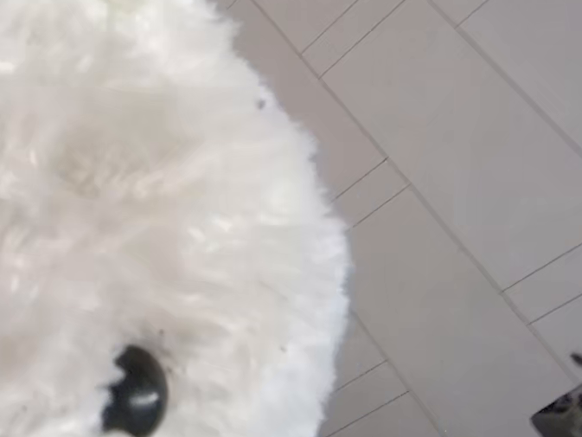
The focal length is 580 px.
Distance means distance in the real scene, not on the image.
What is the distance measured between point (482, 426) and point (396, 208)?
9.35 inches

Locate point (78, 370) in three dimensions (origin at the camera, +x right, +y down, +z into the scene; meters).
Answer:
(-0.028, 0.020, 0.075)

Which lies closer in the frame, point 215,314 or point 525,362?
point 215,314

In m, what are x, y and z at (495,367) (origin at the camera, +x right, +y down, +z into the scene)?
(0.200, 0.151, 0.751)

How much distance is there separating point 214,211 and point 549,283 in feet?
2.271

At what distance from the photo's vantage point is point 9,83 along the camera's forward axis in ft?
0.260

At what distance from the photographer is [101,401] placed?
3.03 inches

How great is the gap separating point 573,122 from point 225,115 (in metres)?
0.687

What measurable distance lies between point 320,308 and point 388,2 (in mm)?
704

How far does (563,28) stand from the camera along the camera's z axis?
72.6 centimetres

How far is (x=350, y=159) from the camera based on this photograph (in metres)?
0.778

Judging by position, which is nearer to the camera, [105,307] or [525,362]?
[105,307]

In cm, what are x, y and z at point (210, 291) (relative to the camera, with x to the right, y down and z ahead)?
(-1.3, 1.1, 9.2)

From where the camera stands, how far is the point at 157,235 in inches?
3.44

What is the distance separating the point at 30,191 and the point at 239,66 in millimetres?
45

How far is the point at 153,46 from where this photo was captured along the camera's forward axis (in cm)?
9.4

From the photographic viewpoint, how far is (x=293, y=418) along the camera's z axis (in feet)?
0.354

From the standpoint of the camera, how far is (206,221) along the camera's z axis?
0.093m

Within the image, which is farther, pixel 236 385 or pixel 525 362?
pixel 525 362

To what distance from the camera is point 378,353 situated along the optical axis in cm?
77.9
